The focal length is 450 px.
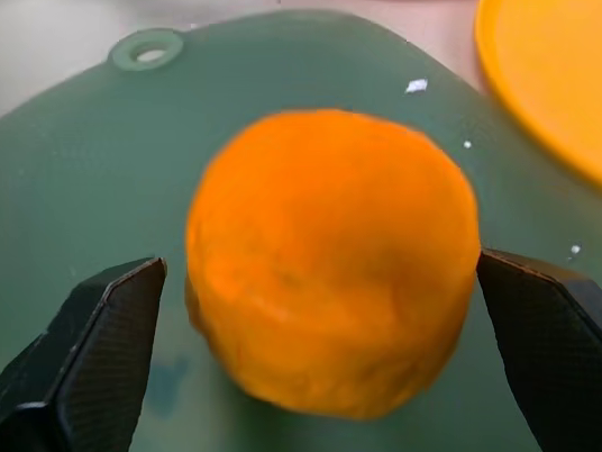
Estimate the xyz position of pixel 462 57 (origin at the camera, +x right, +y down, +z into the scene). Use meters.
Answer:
(0.071, -0.074, 0.201)

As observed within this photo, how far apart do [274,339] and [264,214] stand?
22mm

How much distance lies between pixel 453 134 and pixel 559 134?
0.117 feet

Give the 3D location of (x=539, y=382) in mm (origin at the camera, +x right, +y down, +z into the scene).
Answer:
(41, 27, 76)

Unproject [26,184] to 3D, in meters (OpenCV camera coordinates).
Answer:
(-0.104, -0.016, 0.162)

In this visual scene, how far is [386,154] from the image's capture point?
8.7cm

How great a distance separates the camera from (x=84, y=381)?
0.059m

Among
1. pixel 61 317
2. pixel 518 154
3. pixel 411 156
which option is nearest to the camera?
pixel 61 317

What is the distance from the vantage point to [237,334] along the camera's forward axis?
0.079 m

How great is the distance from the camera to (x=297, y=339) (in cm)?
7.3

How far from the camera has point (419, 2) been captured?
0.746ft

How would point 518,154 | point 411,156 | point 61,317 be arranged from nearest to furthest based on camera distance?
point 61,317
point 411,156
point 518,154

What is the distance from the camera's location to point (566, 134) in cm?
16.2

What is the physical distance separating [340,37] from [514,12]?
0.079 meters

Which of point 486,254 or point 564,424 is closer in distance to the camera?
point 564,424

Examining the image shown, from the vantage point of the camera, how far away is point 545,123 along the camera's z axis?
0.542 feet

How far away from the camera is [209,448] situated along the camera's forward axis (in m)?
0.102

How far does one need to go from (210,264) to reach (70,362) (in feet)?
0.095

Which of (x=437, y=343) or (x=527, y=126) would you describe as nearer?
(x=437, y=343)

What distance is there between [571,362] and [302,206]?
1.94 inches

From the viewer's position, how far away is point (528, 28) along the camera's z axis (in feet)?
0.666

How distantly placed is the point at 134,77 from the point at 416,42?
0.130 meters
